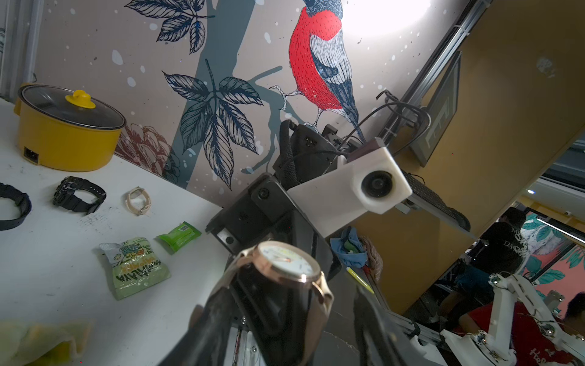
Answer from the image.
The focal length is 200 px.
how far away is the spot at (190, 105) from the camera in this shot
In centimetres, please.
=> 62 cm
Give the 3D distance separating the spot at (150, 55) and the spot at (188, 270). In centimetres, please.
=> 54 cm
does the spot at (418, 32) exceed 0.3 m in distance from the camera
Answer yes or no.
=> yes
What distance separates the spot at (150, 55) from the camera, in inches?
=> 22 in
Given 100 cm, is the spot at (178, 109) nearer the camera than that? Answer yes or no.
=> yes
